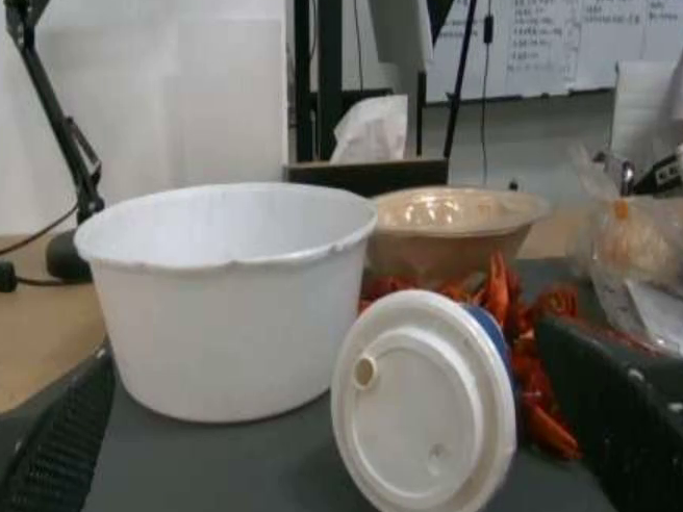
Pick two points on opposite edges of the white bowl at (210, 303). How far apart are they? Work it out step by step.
Physical span ≈ 17.2 cm
Endpoints: (101, 306), (356, 299)
Span in pixels = √((356 − 101)² + (306 − 299)²) = 255 px
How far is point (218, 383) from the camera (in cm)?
32.1
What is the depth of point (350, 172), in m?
0.70
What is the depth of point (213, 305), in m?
0.30
